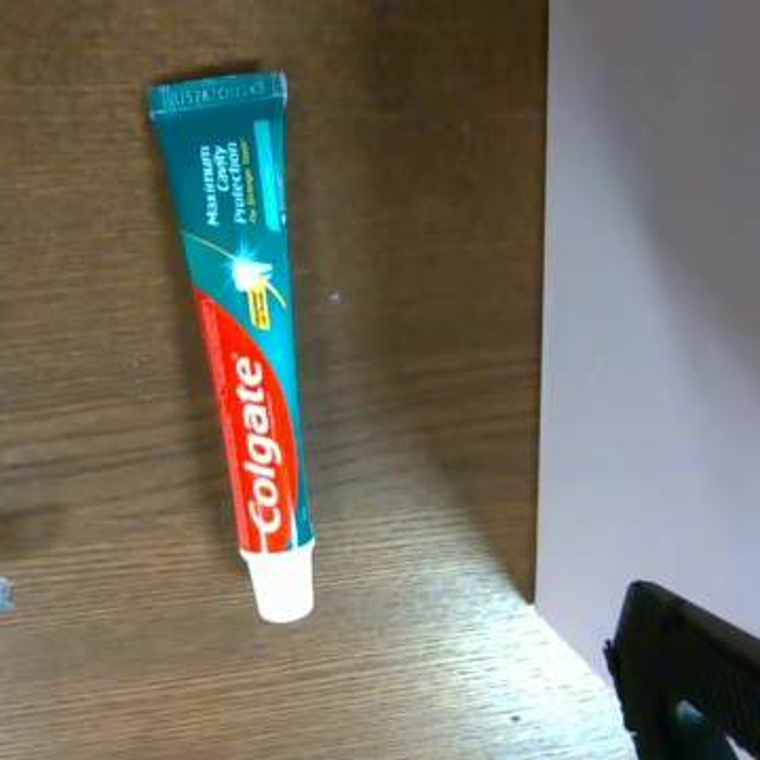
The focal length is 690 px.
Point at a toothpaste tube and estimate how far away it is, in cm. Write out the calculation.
Location: (214, 115)
Opposite edges: (217, 78), (246, 561)
Span in pixels = sqrt((246 - 217)^2 + (561 - 78)^2) = 484 px
True span ≈ 12.6 cm
Depth = focal length * true span / span in pixels = 690 * 12.6 / 484 = 18.0 cm
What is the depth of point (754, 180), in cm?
12.9
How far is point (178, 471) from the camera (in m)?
0.20
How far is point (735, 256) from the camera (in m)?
0.14
